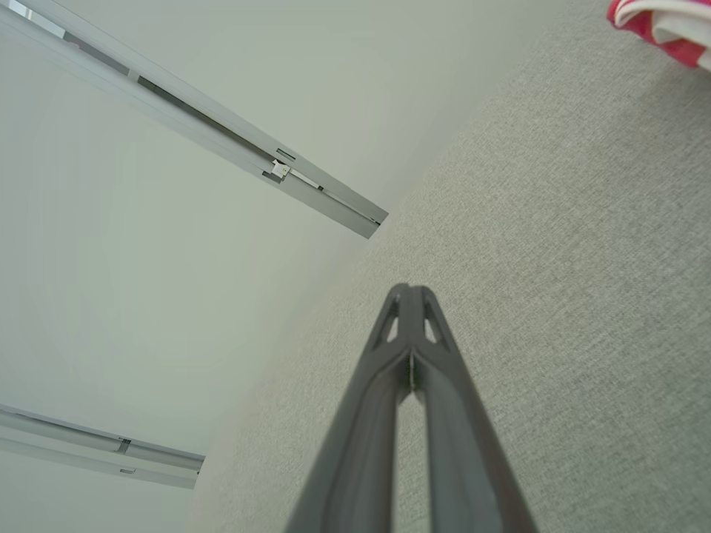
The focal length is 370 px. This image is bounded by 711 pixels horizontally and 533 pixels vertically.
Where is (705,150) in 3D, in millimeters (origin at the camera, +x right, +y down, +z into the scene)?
(149, -50, 137)

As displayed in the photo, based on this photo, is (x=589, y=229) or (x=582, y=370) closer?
(x=582, y=370)

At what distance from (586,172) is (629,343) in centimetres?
10.2

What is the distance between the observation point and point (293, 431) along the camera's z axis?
377 mm

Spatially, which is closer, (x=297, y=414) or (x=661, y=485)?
(x=661, y=485)

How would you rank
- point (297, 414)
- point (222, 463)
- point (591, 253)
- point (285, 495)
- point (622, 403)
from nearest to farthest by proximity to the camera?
point (622, 403) → point (591, 253) → point (285, 495) → point (297, 414) → point (222, 463)

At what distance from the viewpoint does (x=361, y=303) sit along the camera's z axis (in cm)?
37.8

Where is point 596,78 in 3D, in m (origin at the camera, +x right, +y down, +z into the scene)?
(0.154, -0.122, 0.216)

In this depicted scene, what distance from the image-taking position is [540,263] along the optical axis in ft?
0.633

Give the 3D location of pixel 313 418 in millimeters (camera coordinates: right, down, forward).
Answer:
(-38, 140, 344)

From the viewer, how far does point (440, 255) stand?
0.290 metres

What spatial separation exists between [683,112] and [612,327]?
10.9 centimetres

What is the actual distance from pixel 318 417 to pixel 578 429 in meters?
0.243

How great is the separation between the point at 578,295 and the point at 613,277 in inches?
0.70

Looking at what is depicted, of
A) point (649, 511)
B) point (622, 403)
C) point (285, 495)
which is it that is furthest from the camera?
point (285, 495)

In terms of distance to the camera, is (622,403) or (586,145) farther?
(586,145)

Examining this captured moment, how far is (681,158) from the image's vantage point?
0.145m

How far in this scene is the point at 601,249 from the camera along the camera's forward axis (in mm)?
164

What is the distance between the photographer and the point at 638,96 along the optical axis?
0.180m

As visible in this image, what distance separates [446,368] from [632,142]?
179 mm

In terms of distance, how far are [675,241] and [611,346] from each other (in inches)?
1.97

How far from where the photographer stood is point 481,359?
198mm

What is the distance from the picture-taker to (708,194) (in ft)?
0.425
